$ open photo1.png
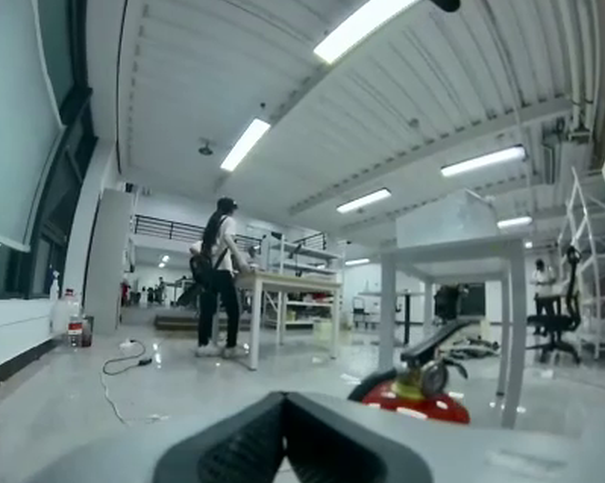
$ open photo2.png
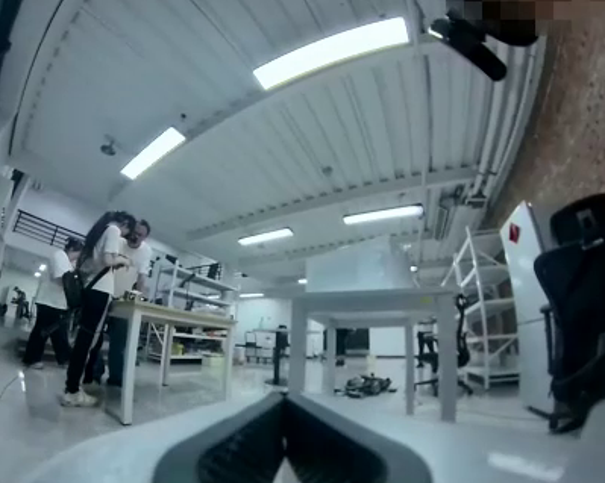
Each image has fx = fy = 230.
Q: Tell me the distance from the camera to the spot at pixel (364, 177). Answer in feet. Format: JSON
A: {"value_ft": 10.5}
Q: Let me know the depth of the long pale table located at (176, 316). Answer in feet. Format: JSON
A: {"value_ft": 4.2}
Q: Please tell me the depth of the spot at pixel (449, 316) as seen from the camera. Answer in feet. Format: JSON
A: {"value_ft": 2.0}
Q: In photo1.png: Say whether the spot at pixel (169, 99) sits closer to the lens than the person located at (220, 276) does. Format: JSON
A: {"value": false}
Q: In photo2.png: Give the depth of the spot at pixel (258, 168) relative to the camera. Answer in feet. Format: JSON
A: {"value_ft": 9.8}
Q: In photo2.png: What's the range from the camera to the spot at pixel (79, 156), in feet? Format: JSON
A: {"value_ft": 7.4}
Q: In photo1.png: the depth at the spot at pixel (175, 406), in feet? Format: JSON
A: {"value_ft": 2.4}
